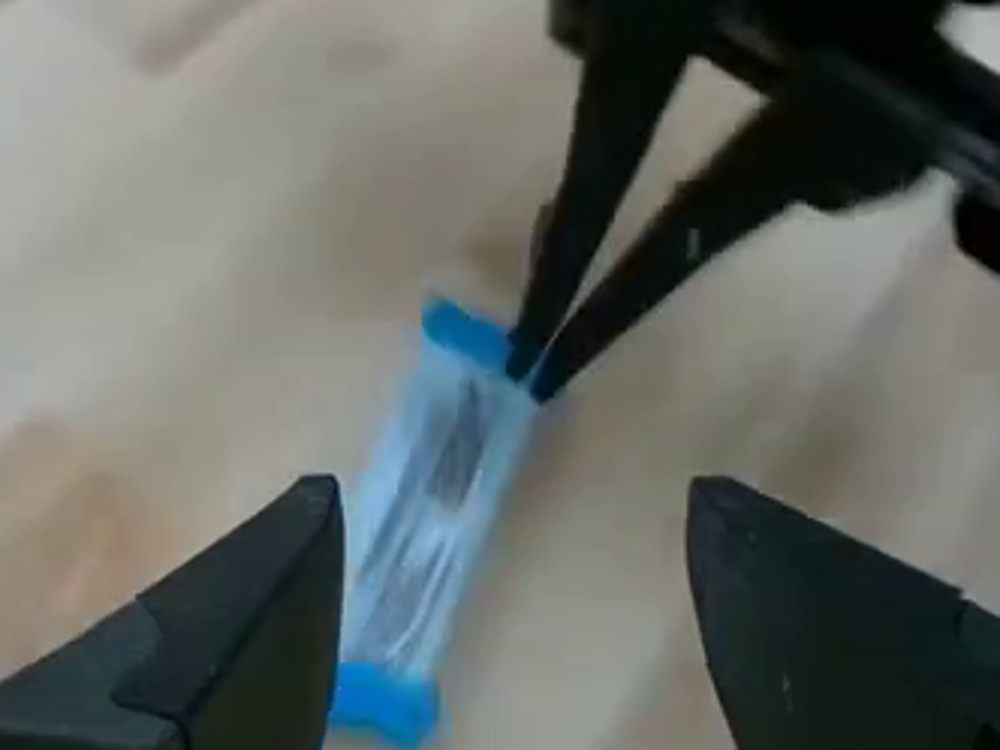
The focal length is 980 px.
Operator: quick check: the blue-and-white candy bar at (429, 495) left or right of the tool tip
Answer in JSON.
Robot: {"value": "left"}
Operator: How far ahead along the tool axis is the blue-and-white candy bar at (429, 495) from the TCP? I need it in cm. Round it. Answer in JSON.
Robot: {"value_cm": 9}
